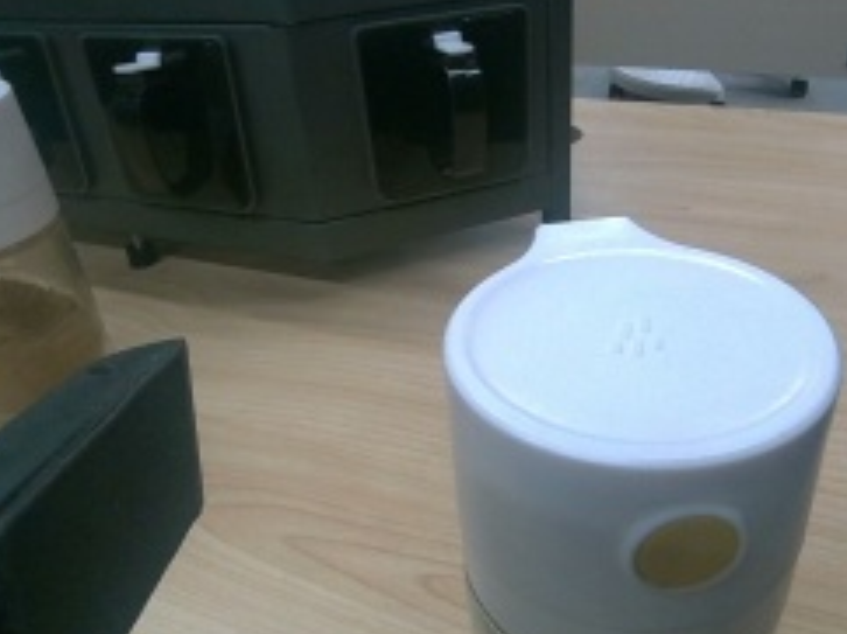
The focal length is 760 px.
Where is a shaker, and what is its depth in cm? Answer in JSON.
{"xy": [642, 478], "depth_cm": 8.8}
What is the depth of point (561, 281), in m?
0.119
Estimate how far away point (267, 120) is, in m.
0.302
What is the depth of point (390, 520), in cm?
23.6
